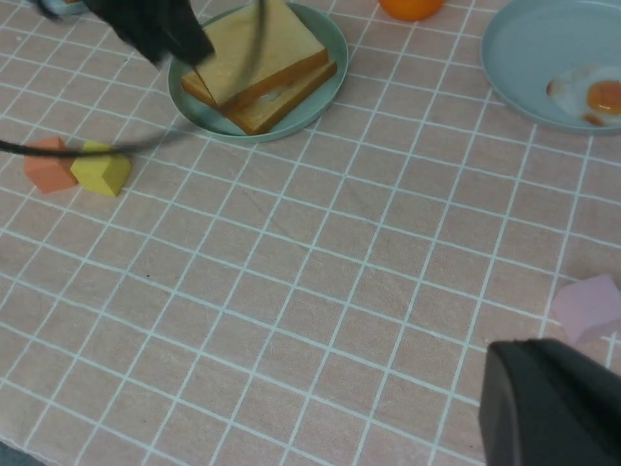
Between the point at column 549, row 447 and the point at column 620, row 80, the more distant from the lens is the point at column 620, row 80.
The distance of the point at column 444, row 282 from the point at column 163, row 71 is about 379 millimeters.
For the point at column 444, row 282 versus the point at column 428, row 90, the deeper object is the point at column 428, row 90.
Between the point at column 163, row 71 and the point at column 395, row 334, the nearer to the camera turns out to be the point at column 395, row 334.
The point at column 130, row 367 lies at a distance from the point at column 428, row 90 of about 381 millimeters.
The z-distance from the camera to the point at column 130, row 367 is 472 millimeters.
